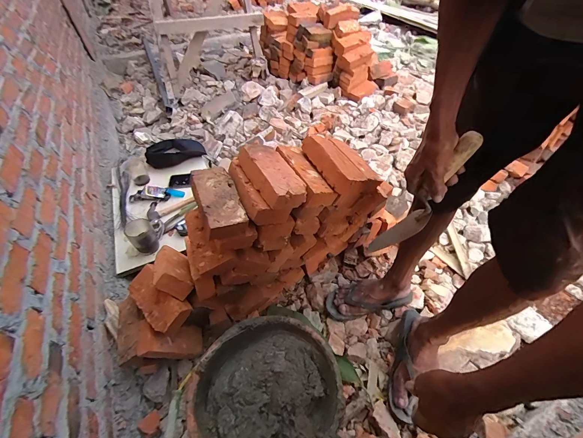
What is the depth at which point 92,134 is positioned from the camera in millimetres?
1169

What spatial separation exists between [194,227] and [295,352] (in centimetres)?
34.6

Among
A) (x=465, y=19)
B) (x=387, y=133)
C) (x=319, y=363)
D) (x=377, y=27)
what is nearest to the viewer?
(x=465, y=19)

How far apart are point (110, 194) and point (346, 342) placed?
37.75 inches

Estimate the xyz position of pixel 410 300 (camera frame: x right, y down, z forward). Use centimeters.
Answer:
(35.3, 24.0, 83.9)

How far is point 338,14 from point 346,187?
4.305 feet

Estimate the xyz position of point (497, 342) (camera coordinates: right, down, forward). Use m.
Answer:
(0.514, 0.308, 0.707)

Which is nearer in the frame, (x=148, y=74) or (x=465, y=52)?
(x=465, y=52)

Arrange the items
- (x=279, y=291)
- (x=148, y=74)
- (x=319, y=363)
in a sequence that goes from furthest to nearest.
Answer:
(x=148, y=74) > (x=279, y=291) > (x=319, y=363)

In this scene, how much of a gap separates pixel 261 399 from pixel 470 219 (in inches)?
36.42

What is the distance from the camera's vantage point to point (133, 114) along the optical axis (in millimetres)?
1478

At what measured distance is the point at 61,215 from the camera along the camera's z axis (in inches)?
27.94

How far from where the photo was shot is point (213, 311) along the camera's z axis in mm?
699

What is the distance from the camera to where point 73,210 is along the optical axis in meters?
0.79

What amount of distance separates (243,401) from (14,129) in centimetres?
75.2

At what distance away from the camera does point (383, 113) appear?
4.775 feet

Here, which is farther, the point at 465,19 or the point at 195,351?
the point at 195,351

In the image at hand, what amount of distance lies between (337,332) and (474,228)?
614 millimetres

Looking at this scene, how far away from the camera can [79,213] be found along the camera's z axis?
32.49 inches

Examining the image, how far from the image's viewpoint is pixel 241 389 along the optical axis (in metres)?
0.56

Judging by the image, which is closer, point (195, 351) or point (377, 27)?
point (195, 351)

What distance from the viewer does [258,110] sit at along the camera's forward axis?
5.217 feet

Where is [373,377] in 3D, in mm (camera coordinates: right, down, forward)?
(206, 398, 714)
